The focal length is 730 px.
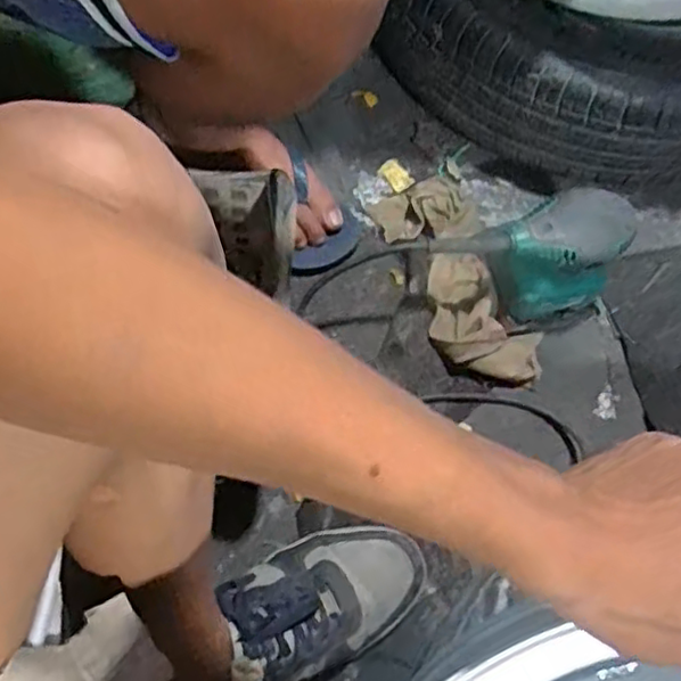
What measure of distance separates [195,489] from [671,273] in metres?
0.576

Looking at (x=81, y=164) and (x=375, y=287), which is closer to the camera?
(x=81, y=164)

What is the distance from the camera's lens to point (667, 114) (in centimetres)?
67.4

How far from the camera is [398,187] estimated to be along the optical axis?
0.787 meters

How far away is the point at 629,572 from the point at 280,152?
57.0 cm

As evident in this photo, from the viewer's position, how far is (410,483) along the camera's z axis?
23.3 cm

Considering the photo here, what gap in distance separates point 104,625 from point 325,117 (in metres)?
0.618

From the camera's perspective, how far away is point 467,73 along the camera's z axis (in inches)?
28.37

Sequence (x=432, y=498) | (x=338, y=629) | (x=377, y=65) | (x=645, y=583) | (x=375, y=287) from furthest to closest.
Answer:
1. (x=377, y=65)
2. (x=375, y=287)
3. (x=338, y=629)
4. (x=645, y=583)
5. (x=432, y=498)

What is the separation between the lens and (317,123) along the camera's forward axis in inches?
33.04

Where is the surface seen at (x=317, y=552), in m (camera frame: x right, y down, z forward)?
(-0.019, 0.176, 0.605)

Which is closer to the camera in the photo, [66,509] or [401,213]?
[66,509]

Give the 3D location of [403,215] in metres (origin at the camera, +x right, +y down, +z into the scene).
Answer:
(0.067, -0.133, 0.776)

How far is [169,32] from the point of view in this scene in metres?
0.387

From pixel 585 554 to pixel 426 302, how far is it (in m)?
0.461

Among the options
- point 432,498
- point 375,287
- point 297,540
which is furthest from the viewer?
point 375,287

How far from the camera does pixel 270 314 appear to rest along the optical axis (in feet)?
0.734

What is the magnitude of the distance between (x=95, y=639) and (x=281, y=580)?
0.228 metres

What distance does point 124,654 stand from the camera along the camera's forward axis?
0.381 meters

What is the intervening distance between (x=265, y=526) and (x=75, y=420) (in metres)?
0.469

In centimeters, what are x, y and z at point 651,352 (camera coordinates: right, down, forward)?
(31.0, 1.2, 72.5)

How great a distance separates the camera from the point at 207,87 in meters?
0.430

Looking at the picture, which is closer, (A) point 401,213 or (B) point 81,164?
(B) point 81,164
